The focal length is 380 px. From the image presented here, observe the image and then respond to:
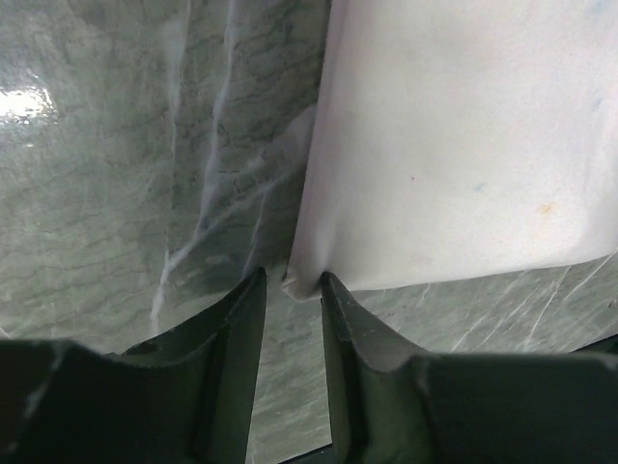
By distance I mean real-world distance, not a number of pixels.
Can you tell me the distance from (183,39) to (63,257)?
2.97 inches

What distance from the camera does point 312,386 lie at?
0.224 meters

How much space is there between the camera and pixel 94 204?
0.359ft

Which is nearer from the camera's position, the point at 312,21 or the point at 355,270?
the point at 312,21

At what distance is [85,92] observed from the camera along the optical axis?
0.091 metres

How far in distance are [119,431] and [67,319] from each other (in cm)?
10.4

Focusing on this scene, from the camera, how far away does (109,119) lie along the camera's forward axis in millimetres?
97

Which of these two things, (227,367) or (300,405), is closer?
(227,367)

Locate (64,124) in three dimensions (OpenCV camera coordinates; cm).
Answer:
(-6.1, -2.8, 9.4)

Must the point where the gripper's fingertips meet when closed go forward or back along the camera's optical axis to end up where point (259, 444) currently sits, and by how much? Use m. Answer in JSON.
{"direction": "forward", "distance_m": 0.100}

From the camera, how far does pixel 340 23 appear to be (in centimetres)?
10.2

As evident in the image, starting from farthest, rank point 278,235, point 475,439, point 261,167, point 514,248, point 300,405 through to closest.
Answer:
1. point 300,405
2. point 514,248
3. point 278,235
4. point 261,167
5. point 475,439

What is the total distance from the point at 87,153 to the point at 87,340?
7.8cm

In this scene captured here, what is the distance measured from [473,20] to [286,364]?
0.170m

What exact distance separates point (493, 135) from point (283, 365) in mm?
147

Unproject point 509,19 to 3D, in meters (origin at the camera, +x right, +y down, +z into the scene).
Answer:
(0.061, -0.065, 0.113)

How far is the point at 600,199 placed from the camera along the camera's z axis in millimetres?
185

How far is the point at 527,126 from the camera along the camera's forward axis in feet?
0.461

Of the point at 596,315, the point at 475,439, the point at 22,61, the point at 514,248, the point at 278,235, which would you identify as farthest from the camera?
the point at 596,315

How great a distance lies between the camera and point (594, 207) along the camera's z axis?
18.7 cm

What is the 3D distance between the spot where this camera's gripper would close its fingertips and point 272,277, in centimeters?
1.0

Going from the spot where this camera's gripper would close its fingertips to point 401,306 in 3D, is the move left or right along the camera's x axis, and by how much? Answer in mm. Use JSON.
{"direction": "right", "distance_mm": 56}

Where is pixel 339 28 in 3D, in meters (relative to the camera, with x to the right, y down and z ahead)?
(0.009, -0.056, 0.103)

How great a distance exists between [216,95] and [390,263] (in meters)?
0.098

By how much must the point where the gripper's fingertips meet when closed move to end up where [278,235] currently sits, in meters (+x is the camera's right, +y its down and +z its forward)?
(-0.005, -0.017, -0.008)

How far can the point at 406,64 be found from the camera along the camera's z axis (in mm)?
112

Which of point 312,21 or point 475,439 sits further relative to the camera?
point 312,21
